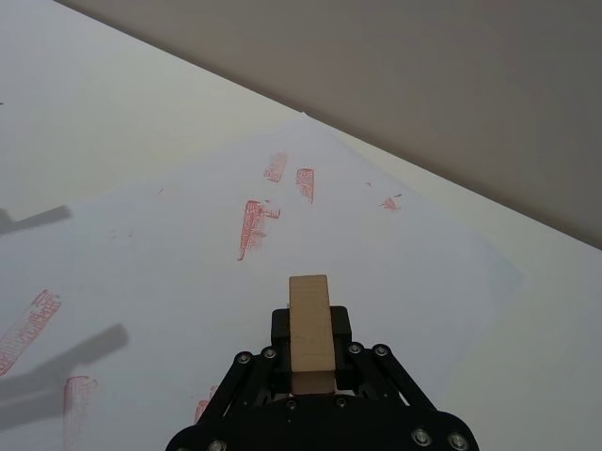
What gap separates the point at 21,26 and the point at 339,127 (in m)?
0.29

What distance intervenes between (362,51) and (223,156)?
13.3cm

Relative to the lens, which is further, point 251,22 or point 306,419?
point 251,22

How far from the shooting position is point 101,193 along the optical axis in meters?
0.23

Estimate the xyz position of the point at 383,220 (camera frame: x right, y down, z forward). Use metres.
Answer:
(0.056, -0.004, 0.257)

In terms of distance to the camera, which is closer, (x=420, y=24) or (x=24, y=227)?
(x=24, y=227)

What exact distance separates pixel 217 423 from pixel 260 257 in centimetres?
12.1

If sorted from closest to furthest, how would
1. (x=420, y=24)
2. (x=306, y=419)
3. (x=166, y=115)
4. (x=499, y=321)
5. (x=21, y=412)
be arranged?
(x=306, y=419) → (x=21, y=412) → (x=499, y=321) → (x=420, y=24) → (x=166, y=115)

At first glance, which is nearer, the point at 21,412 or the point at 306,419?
the point at 306,419

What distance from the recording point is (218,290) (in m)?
0.20

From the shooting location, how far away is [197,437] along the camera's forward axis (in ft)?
0.33

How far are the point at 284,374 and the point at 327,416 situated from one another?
38 millimetres

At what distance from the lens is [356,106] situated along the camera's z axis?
0.31 metres

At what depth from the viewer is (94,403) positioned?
0.519 feet

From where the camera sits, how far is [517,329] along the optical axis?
0.22 m

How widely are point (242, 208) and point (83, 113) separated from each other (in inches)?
5.65

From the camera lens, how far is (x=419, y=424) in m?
0.10

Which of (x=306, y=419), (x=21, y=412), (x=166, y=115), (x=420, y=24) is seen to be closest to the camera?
(x=306, y=419)

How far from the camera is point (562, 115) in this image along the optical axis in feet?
0.82

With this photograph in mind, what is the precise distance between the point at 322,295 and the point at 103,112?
0.739 ft

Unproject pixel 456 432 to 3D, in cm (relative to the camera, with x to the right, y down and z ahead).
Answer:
(4.1, 5.6, 9.9)

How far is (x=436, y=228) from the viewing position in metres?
0.26

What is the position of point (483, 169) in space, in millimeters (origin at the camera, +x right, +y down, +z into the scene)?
(144, -45, 295)
